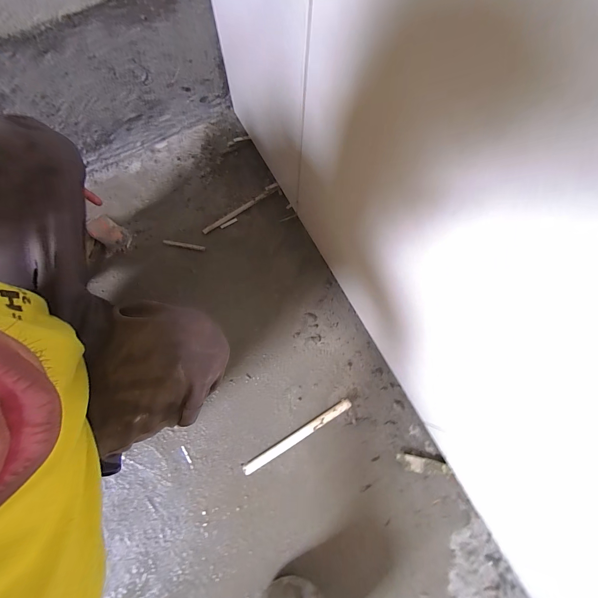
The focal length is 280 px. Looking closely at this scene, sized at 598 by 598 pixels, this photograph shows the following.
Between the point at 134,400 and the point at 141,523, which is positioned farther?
the point at 141,523

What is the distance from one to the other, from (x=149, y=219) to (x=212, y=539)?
77.1 centimetres

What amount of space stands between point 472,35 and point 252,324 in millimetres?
610

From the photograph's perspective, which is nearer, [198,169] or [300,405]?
[300,405]

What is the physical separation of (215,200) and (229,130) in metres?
0.221

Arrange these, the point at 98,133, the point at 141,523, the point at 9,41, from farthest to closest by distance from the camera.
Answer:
1. the point at 98,133
2. the point at 141,523
3. the point at 9,41

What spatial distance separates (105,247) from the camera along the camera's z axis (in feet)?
2.369

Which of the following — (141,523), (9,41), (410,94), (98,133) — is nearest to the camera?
(410,94)

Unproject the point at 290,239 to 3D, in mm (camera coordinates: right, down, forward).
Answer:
(-23, -158, 743)

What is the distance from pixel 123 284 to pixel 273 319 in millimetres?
383

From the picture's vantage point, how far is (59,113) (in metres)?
0.600

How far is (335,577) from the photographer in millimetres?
582

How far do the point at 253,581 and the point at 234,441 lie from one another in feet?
0.880

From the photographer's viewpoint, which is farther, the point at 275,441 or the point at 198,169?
the point at 198,169

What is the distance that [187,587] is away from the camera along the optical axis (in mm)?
576

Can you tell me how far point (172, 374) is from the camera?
31.6 cm

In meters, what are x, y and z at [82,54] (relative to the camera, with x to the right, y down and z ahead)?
(-0.414, -0.469, 0.540)

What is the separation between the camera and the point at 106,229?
0.666 metres

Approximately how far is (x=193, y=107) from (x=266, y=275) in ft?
1.612

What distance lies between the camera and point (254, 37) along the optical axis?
58.9cm

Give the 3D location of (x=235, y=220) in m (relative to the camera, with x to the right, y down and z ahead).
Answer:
(-0.170, -0.212, 0.762)

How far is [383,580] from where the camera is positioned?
596 mm

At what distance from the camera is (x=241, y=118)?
818 millimetres
